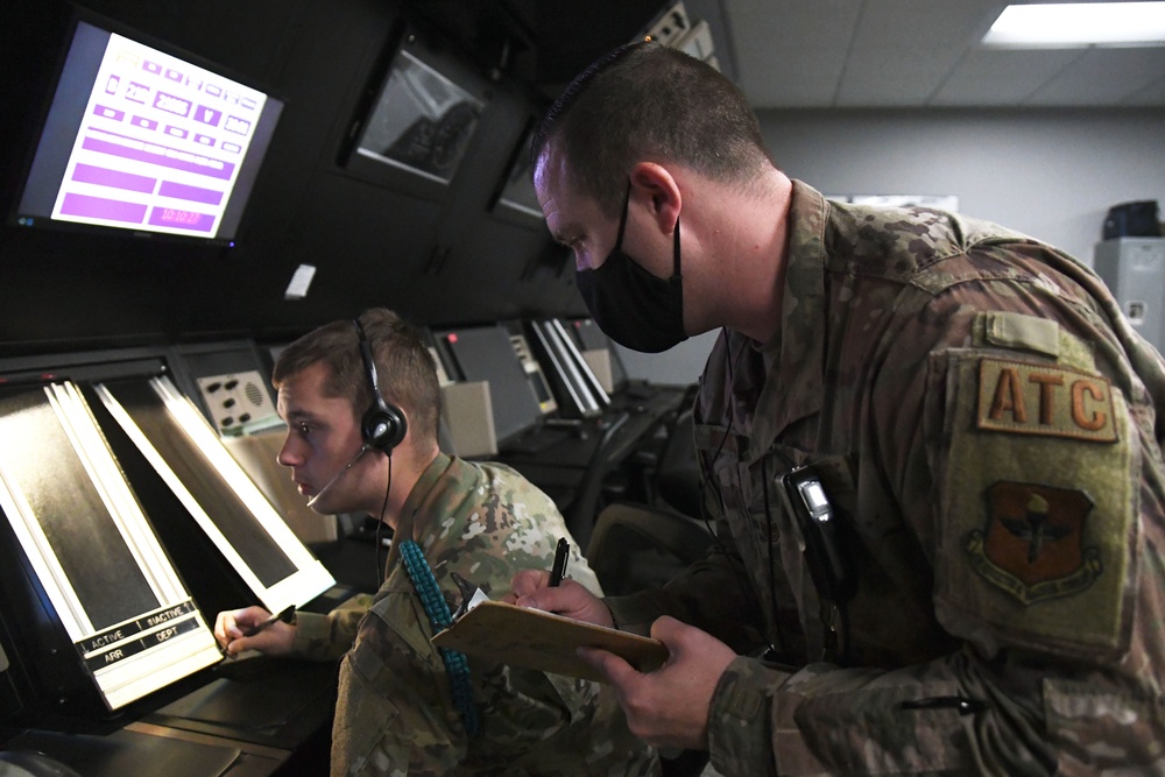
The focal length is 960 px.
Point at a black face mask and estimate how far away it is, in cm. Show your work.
Pixel: (635, 298)
Edges: (608, 255), (666, 348)
Apparent size = √((666 − 608)² + (348 − 255)²) = 110 px
Actual size ≈ 12.6 cm
Depth = focal length × actual size ÷ apparent size = 960 × 12.6 ÷ 110 = 110.0 cm
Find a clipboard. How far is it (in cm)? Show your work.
Pixel: (543, 641)
Edges: (436, 634), (666, 655)
Apparent size = √((666 − 436)² + (655 − 634)²) = 231 px
Actual size ≈ 22.3 cm
Depth = focal length × actual size ÷ apparent size = 960 × 22.3 ÷ 231 = 92.7 cm
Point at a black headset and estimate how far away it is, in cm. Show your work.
Pixel: (380, 411)
Edges: (358, 318), (389, 452)
Apparent size = √((389 − 358)² + (452 − 318)²) = 138 px
Actual size ≈ 20.1 cm
Depth = focal length × actual size ÷ apparent size = 960 × 20.1 ÷ 138 = 139.8 cm
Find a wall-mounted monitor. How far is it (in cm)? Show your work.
Pixel: (146, 142)
Edges: (36, 140), (269, 142)
Apparent size = √((269 − 36)² + (142 − 140)²) = 233 px
Actual size ≈ 37.9 cm
Depth = focal length × actual size ÷ apparent size = 960 × 37.9 ÷ 233 = 156.2 cm
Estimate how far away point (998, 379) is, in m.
0.823
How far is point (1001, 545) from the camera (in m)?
0.815
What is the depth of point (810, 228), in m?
1.018
